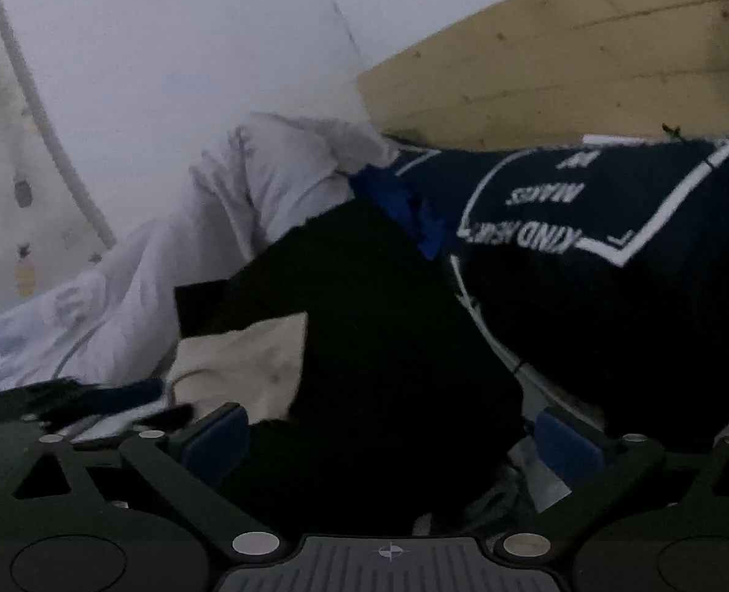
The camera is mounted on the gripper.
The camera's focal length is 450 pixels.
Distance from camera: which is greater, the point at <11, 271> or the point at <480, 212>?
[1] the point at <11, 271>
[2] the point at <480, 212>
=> [1] the point at <11, 271>
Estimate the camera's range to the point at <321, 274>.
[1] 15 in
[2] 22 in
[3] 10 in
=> [1] 15 in
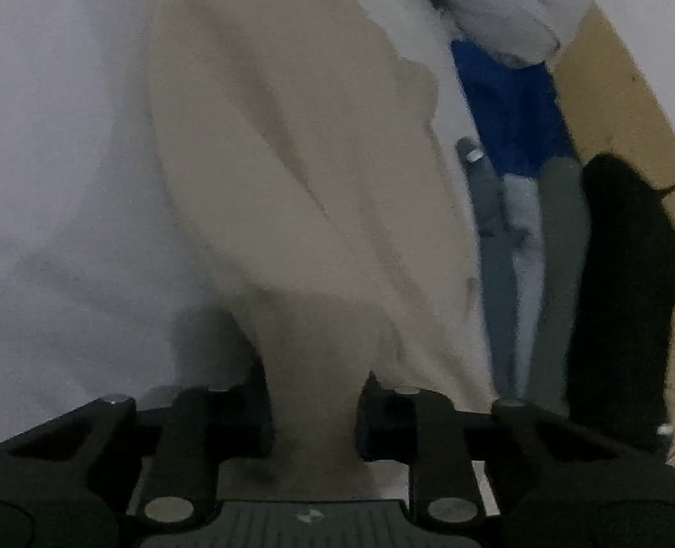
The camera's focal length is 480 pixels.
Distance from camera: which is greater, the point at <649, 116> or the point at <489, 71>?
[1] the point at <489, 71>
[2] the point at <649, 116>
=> [2] the point at <649, 116>
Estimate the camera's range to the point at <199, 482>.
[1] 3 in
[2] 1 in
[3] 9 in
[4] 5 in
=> [1] 3 in
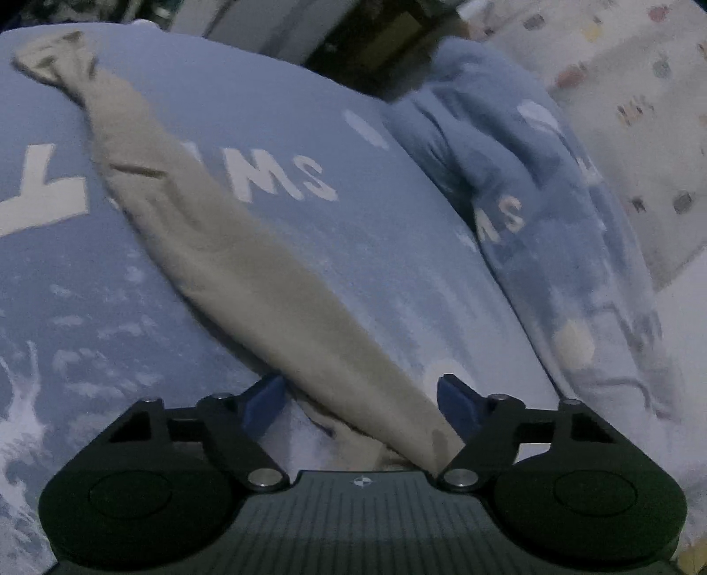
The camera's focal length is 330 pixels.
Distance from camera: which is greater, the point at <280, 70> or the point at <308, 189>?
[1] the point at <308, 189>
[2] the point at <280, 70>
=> [2] the point at <280, 70>
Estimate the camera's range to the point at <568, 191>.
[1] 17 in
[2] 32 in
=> [1] 17 in
